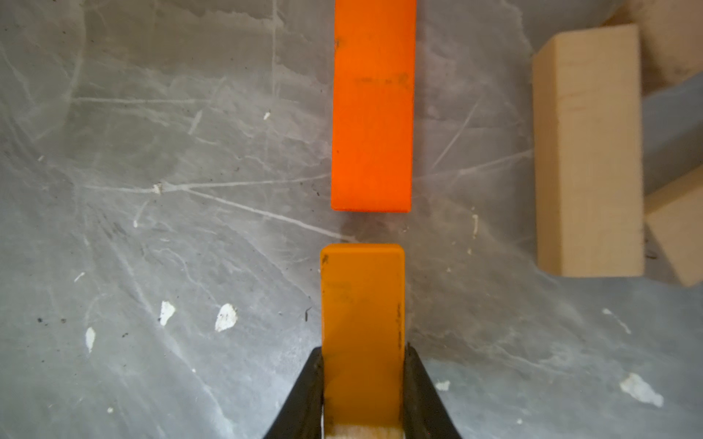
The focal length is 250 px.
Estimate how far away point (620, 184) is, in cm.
8.0
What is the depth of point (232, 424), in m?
0.11
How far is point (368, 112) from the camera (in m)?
0.09
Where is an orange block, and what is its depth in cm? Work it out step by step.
Position in the image: (374, 25)
Edges: (333, 104), (412, 106)
Size in the image = √((412 - 333)² + (106 - 104)²) = 79 px
Physical size ≈ 2.8 cm
Depth = focal length · physical size / size in the image = 250 · 2.8 / 79 = 8.9 cm
